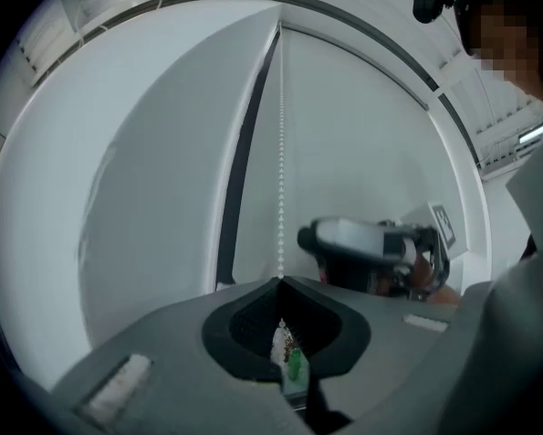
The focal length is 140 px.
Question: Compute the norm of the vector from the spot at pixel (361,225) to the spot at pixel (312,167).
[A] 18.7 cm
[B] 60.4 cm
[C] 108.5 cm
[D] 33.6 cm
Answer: [A] 18.7 cm

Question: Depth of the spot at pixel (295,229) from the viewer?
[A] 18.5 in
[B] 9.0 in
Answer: [B] 9.0 in

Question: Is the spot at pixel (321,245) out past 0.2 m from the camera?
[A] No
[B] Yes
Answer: [A] No

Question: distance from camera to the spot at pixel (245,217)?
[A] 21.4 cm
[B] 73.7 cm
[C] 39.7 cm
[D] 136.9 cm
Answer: [A] 21.4 cm

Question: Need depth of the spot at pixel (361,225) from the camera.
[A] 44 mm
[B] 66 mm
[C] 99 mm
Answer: [C] 99 mm

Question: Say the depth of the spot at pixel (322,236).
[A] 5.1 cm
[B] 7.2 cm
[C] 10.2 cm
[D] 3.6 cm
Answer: [C] 10.2 cm

